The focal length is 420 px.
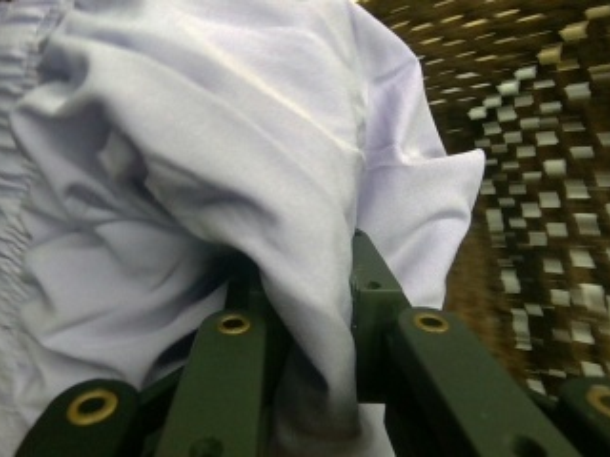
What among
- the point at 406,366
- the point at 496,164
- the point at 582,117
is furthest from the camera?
the point at 496,164

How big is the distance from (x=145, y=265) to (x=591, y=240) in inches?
6.53

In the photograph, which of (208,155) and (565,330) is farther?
(565,330)

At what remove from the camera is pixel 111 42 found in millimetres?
84

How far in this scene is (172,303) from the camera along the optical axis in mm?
88

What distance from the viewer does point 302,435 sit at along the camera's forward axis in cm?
7.8

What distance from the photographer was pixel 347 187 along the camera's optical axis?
0.091 meters

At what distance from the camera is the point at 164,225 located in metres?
0.093

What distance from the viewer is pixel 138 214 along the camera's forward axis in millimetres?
95

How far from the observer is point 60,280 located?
3.64 inches

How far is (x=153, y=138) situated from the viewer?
0.074 metres

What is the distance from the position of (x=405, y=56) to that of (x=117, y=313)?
110mm

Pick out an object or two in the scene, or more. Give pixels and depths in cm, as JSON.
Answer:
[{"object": "cloth", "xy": [193, 172], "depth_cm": 7.4}, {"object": "basket", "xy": [555, 172], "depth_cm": 18.4}]

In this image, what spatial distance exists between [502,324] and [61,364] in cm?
18.9

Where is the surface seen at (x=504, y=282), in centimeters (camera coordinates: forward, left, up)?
(20.7, -9.6, -2.6)

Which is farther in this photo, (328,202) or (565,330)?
(565,330)

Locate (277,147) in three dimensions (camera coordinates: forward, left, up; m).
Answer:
(0.081, 0.006, 0.016)

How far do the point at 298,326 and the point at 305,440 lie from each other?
0.076 ft
